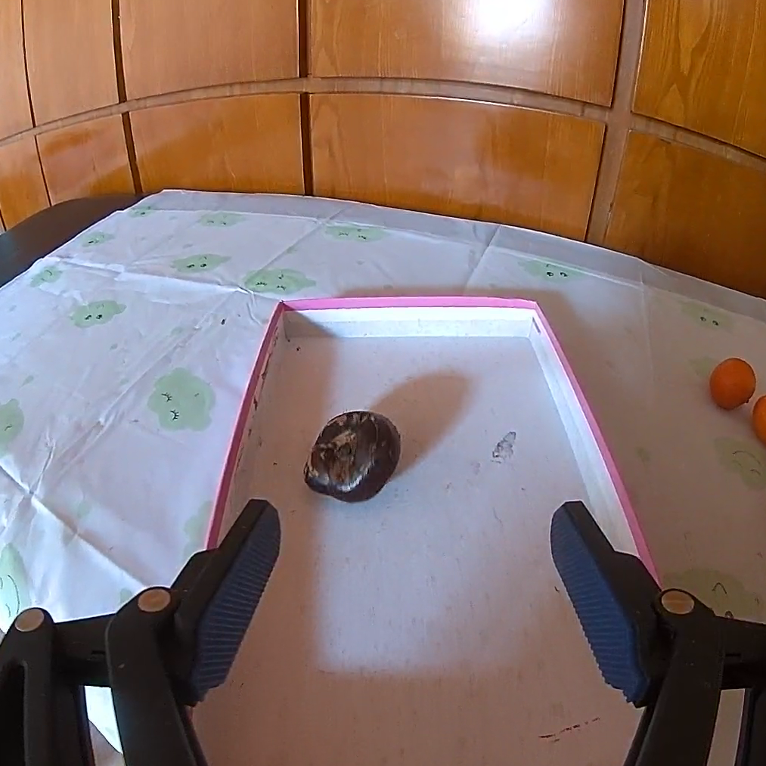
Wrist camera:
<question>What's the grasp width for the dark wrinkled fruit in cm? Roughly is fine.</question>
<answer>4 centimetres</answer>
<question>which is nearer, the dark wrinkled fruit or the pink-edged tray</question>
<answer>the dark wrinkled fruit</answer>
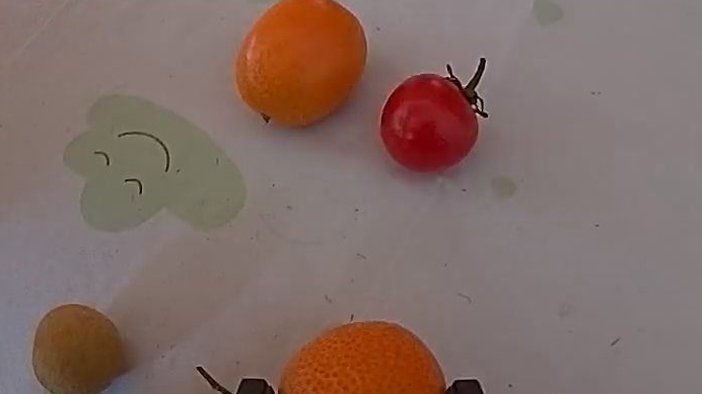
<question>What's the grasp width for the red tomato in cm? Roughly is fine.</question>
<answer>3 centimetres</answer>
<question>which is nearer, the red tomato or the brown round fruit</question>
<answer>the brown round fruit</answer>
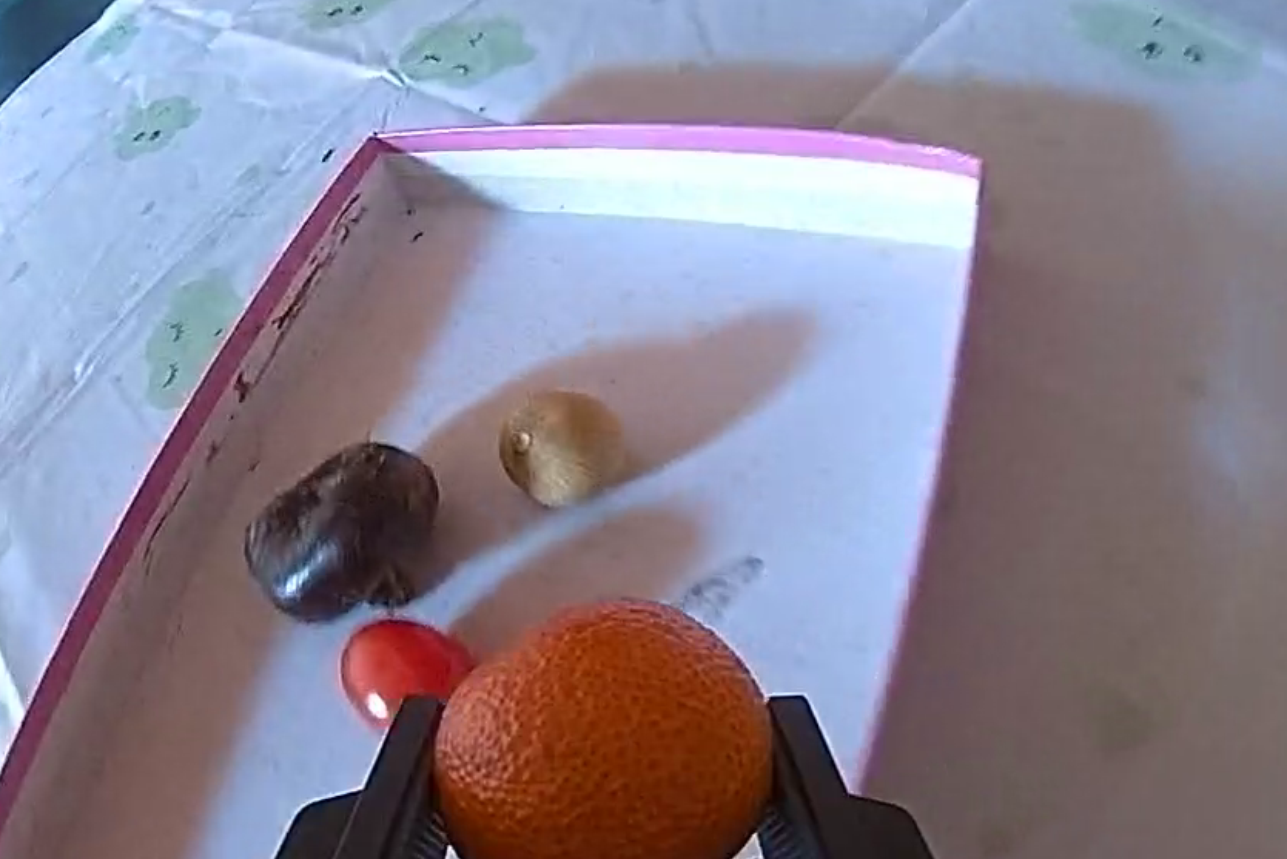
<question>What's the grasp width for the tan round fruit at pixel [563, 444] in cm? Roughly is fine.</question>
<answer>3 centimetres</answer>
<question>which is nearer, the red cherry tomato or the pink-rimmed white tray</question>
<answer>the red cherry tomato</answer>
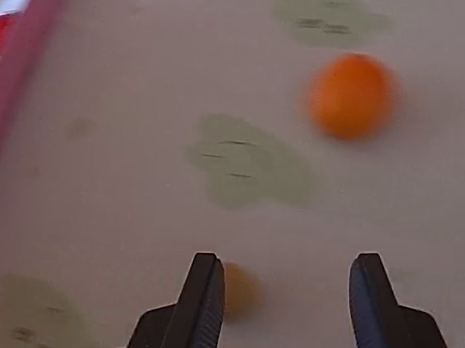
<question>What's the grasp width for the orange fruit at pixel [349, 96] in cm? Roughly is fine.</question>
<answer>4 centimetres</answer>
